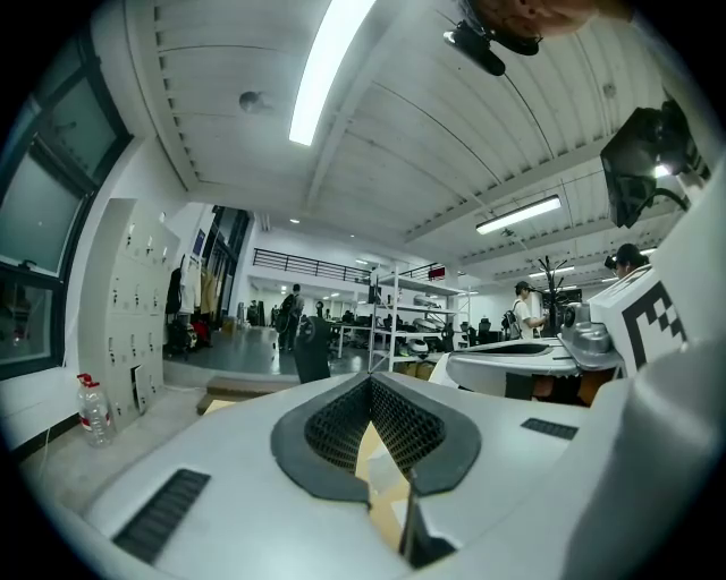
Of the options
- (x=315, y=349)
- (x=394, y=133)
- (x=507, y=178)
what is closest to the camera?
(x=315, y=349)

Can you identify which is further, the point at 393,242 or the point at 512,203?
the point at 393,242

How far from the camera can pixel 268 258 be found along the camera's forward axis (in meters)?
4.050

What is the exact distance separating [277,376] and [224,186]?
272.0 cm

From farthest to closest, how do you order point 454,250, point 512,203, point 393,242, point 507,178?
point 454,250, point 393,242, point 512,203, point 507,178

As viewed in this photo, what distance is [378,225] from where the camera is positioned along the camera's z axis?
2817mm

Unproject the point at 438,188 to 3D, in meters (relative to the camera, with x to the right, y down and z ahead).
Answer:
(0.882, -1.240, 1.826)

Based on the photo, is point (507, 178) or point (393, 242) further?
point (393, 242)

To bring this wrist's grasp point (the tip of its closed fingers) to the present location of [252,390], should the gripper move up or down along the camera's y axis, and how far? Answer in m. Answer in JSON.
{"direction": "down", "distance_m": 1.140}

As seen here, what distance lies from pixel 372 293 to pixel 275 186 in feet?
7.036

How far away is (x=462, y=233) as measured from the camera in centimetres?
277.2

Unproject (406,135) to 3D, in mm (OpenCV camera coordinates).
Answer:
(362, -1386, 1203)

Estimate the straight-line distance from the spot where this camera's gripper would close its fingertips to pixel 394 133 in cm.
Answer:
182.3

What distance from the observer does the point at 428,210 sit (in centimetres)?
228.0

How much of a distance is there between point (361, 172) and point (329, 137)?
0.624m

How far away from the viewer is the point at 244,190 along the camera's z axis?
6.217 ft

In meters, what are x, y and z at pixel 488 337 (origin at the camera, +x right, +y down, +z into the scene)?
(3.962, 1.542, 4.774)

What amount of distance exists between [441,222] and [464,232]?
721 millimetres

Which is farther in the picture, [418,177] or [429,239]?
[429,239]

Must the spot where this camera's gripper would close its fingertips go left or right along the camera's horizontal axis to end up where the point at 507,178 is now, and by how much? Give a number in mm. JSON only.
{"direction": "right", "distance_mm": 1583}

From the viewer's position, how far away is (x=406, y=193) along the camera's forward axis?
1986 millimetres

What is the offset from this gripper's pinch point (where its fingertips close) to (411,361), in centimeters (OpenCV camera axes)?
(65.3, 101.2, 225.4)

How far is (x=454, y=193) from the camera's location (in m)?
1.852

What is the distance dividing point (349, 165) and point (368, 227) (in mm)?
1166

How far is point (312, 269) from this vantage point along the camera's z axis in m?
4.340

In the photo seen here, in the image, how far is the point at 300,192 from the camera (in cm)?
207.0

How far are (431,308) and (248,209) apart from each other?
309.7 centimetres
